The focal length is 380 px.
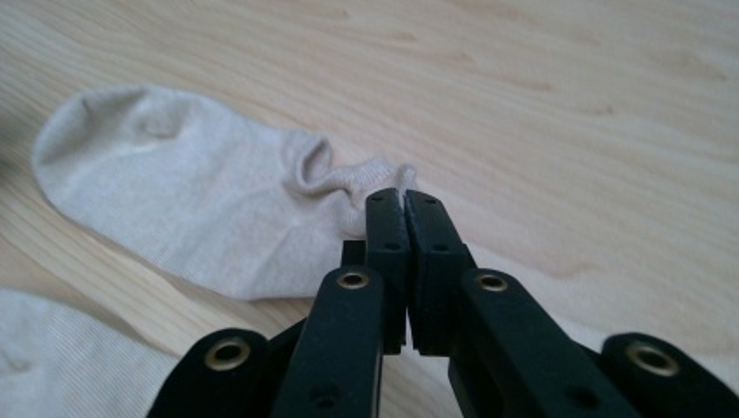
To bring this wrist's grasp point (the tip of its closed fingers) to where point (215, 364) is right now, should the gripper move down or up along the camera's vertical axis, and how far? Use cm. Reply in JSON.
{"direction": "down", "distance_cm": 1.7}

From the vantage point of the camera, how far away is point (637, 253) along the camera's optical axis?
0.147 metres

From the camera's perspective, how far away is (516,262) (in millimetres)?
145

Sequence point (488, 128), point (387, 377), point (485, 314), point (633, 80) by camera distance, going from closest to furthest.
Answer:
point (485, 314)
point (387, 377)
point (488, 128)
point (633, 80)

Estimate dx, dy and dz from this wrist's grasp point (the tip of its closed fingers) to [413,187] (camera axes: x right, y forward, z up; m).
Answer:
(0.011, 0.051, 0.016)

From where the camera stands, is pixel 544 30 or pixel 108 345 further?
pixel 544 30

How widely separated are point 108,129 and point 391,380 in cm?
16.1

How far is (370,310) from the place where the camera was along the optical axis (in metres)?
0.063

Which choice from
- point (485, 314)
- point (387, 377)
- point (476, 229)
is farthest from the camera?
point (476, 229)

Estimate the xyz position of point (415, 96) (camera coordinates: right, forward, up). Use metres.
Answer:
(0.025, 0.199, 0.059)

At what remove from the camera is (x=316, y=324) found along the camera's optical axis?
0.060m

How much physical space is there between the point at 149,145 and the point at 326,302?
147 mm

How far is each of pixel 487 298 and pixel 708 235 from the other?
0.144 m

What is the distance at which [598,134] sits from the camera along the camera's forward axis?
0.184 m

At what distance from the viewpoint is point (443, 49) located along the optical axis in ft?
0.731

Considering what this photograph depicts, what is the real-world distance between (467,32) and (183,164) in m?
0.181

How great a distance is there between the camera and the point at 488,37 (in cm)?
23.0

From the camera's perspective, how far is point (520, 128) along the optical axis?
0.186 meters

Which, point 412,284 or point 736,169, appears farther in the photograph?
point 736,169

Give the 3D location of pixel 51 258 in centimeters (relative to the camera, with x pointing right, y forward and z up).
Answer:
(-12.4, 14.6, -2.0)

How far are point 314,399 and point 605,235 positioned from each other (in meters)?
0.146

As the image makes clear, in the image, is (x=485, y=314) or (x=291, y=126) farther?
(x=291, y=126)

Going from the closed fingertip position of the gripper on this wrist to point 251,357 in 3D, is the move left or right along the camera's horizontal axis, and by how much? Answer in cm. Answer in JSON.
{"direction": "left", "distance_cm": 2.7}

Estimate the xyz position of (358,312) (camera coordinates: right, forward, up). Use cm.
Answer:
(-0.2, 6.3, -1.7)

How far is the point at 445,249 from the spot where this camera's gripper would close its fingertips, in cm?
3.4

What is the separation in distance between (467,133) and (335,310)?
142mm

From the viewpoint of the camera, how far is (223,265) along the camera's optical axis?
128 millimetres
